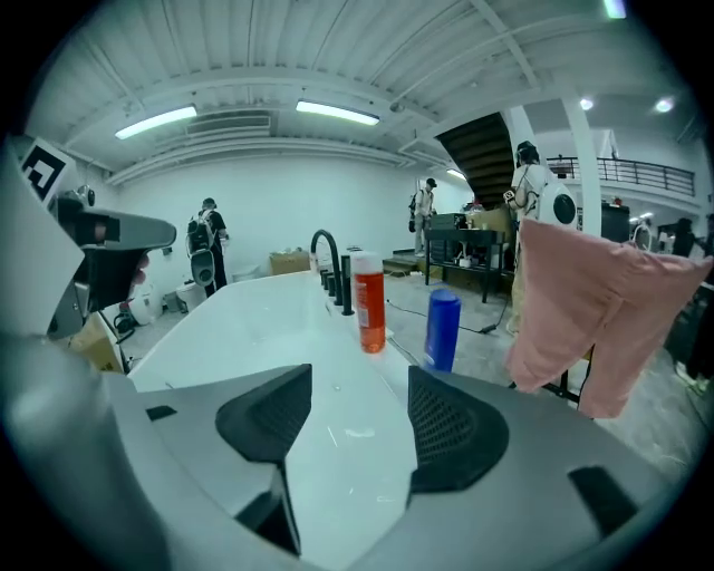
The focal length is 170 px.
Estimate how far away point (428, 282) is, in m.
2.662
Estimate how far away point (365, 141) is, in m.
3.072
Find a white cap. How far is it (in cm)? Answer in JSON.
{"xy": [367, 263], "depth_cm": 30.7}
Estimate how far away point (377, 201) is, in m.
3.841
